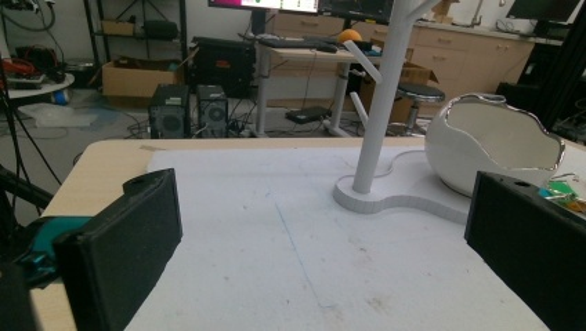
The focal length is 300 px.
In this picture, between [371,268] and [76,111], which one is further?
[76,111]

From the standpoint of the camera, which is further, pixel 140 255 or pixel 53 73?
pixel 53 73

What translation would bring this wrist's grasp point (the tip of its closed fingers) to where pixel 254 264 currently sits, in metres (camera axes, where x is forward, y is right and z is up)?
(0.127, -0.040, -0.072)

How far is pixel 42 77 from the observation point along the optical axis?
6.728 feet

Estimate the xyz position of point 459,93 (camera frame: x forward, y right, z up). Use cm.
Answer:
(305.9, 170.3, 74.2)

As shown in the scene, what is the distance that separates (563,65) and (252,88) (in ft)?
7.069

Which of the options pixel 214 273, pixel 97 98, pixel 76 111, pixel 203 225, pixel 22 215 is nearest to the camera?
pixel 214 273

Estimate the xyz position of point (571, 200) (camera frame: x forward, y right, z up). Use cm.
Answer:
(37.2, 34.7, -4.4)

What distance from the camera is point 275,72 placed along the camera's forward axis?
191.0cm

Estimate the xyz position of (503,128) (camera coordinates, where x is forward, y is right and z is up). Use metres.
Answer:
(0.375, 0.265, 0.046)

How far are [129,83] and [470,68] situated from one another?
3.077 meters

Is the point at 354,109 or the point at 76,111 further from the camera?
the point at 354,109

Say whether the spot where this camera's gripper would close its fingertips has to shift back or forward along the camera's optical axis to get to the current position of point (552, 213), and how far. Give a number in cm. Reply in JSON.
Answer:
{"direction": "back", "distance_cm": 4.9}

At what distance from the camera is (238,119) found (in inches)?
87.68

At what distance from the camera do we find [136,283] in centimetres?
6.6

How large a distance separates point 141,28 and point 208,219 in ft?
9.406

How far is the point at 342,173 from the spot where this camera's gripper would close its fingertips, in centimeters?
28.4

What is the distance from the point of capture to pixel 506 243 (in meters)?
0.078

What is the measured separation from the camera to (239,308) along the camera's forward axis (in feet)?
0.672

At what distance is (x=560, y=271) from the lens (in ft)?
0.205

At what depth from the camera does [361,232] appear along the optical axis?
0.291m

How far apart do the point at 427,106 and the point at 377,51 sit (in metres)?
1.518

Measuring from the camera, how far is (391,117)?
7.452 ft

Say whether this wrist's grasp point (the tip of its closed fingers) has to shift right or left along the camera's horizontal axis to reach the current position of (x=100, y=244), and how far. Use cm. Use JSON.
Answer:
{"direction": "left", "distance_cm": 4.5}

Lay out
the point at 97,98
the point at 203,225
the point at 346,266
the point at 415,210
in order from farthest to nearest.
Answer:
the point at 97,98 → the point at 415,210 → the point at 203,225 → the point at 346,266

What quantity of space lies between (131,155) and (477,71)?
3453 mm

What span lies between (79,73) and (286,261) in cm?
299.3
